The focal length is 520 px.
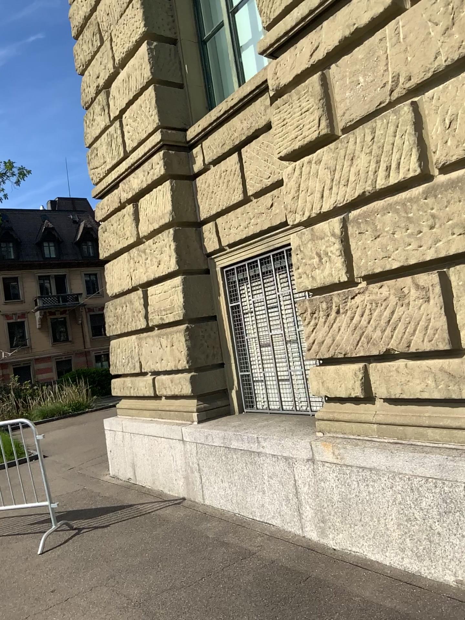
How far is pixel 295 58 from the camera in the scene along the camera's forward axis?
370 cm

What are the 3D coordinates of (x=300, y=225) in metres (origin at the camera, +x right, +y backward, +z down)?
(0.50, -3.75, -0.57)

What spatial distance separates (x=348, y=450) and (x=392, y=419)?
386 mm

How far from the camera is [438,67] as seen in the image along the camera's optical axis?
2.86m

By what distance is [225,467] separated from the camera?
4.47m

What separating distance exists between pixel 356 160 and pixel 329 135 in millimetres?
319

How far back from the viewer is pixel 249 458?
422cm

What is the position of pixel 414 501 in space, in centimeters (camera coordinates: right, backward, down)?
(105, -298, 114)

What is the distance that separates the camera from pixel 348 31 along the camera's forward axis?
335cm

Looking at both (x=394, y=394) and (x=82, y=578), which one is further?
(x=82, y=578)

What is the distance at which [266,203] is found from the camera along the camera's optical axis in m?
4.64

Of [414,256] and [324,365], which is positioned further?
[324,365]

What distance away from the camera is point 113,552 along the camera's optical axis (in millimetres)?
3945

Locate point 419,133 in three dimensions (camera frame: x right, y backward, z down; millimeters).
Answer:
(1076, -2965, -975)

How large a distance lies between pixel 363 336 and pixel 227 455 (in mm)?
1780

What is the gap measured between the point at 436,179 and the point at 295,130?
1.24 meters

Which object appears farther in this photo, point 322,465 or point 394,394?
point 322,465

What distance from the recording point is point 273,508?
155 inches

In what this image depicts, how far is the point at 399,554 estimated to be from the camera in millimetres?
3068

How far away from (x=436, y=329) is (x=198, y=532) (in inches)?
95.4

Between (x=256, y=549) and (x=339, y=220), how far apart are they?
7.63ft
